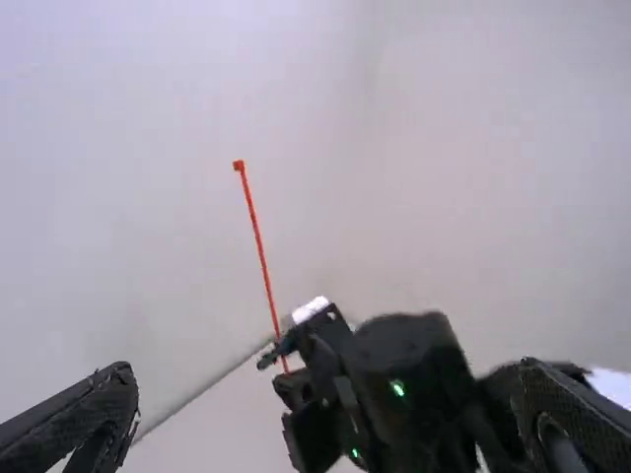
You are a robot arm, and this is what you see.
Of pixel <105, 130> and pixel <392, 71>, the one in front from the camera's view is pixel <105, 130>.
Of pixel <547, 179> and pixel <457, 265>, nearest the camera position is pixel <547, 179>.
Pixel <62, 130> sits 380mm from the camera.
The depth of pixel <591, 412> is 67mm.
